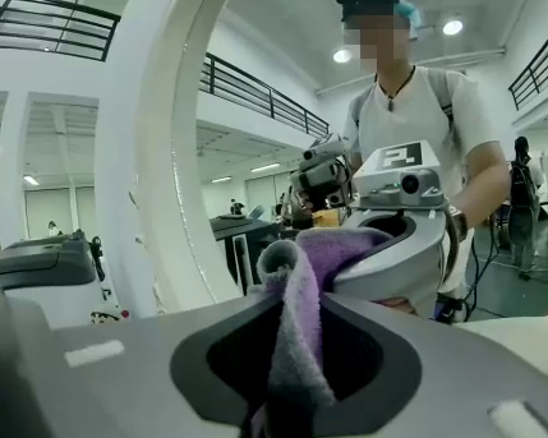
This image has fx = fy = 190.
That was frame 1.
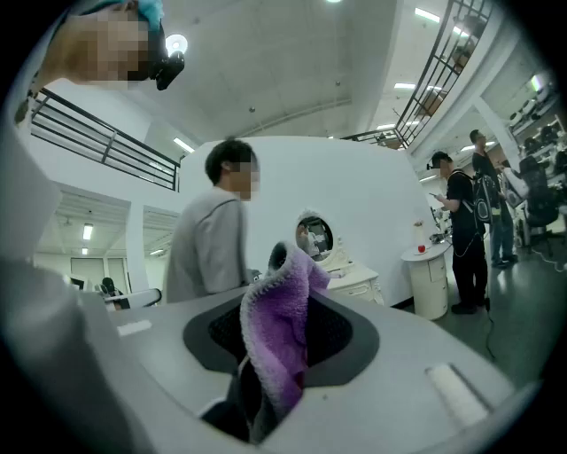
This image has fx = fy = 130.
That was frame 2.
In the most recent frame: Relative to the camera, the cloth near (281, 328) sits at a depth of 0.3 ft.
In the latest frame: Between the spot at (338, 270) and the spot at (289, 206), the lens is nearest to the spot at (338, 270).
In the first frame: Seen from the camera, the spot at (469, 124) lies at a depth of 0.8 ft.
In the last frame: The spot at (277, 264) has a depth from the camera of 0.4 ft.
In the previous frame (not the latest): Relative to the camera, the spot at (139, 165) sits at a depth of 0.7 ft.
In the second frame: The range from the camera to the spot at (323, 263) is 5.3 ft.
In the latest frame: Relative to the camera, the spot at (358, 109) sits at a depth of 12.6 ft.
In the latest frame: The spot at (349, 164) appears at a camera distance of 5.6 ft.
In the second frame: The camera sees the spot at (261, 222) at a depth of 6.1 ft.
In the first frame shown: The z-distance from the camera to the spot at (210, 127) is 9.3 ft.
